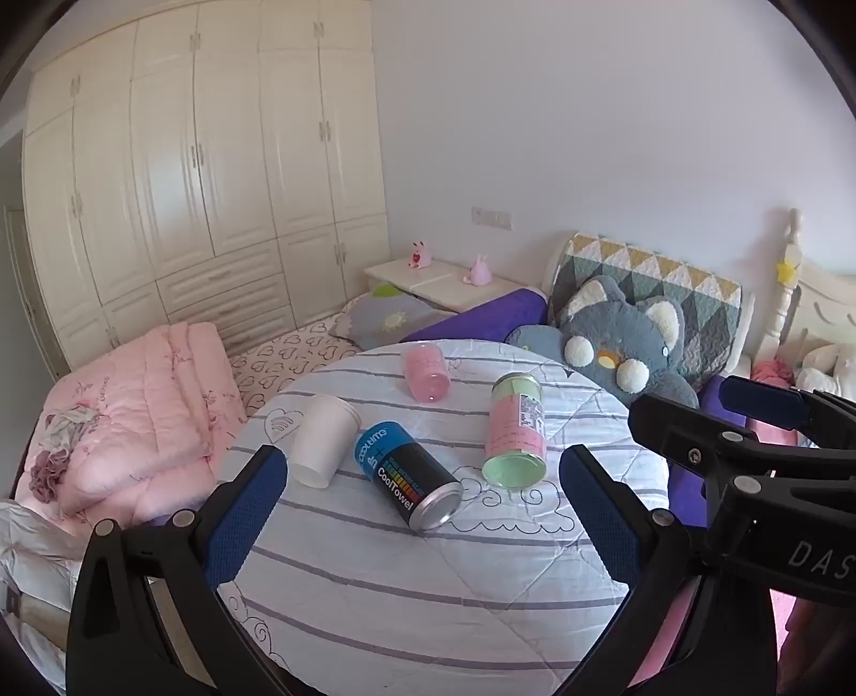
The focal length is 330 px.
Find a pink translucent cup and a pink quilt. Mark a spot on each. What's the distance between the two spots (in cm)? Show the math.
Pink translucent cup: pixel (423, 363), depth ≈ 46.0 cm
Pink quilt: pixel (165, 397), depth ≈ 78.3 cm
Difference in the image plane ≈ 79.8 cm
Depth difference = 78.3 - 46.0 = 32.3 cm
Total distance = √(difference in the image plane² + depth difference²) = √(79.8² + 32.3²) = 86.1 cm
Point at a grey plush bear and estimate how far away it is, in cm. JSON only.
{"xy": [628, 349], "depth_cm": 78.0}
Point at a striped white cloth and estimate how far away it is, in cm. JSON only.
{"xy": [491, 603], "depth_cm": 21.9}
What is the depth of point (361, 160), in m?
1.895
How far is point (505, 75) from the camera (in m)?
1.050
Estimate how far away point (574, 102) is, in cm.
90.1
